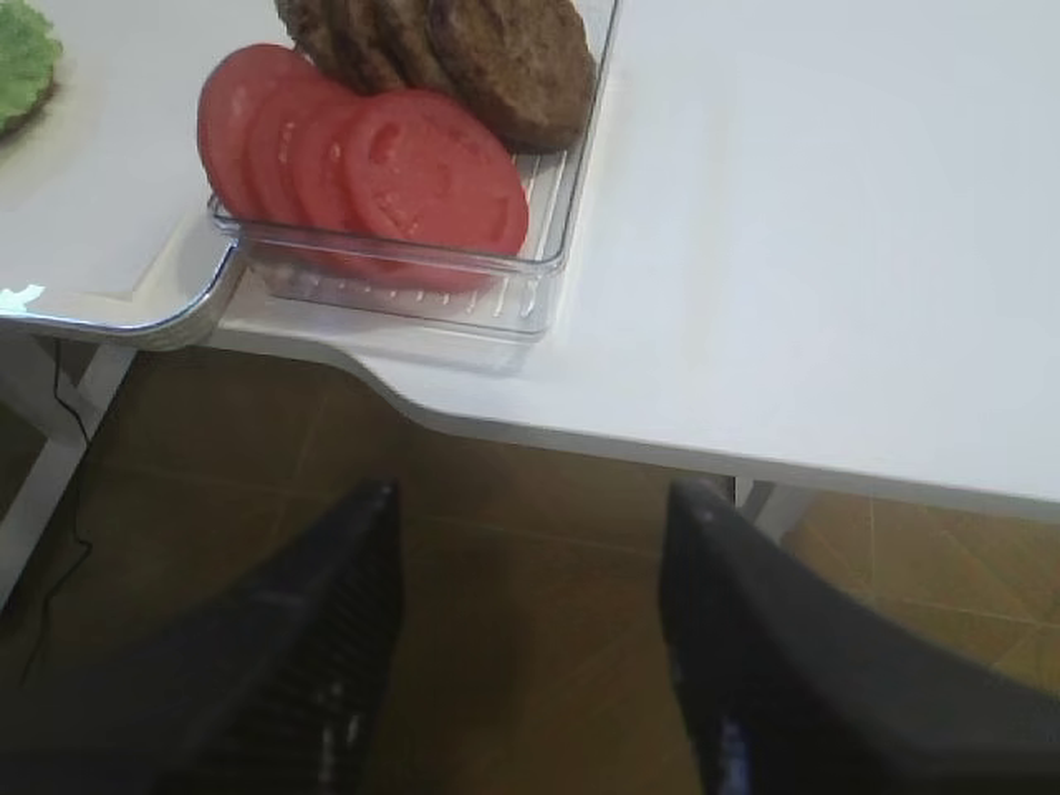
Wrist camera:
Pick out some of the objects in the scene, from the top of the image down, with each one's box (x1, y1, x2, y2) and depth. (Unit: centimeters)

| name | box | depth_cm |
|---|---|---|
| brown burger patty | [429, 0, 595, 151] | 35.8 |
| clear plastic container | [210, 0, 621, 340] | 32.9 |
| green lettuce | [0, 0, 61, 132] | 39.0 |
| brown burger patty | [374, 0, 457, 96] | 33.7 |
| brown burger patty | [325, 0, 407, 93] | 34.0 |
| red tomato slice | [197, 45, 318, 219] | 30.3 |
| red tomato slice | [243, 78, 358, 225] | 31.8 |
| brown burger patty | [0, 78, 56, 137] | 38.6 |
| red tomato slice | [341, 89, 528, 292] | 32.7 |
| red tomato slice | [288, 101, 393, 282] | 30.7 |

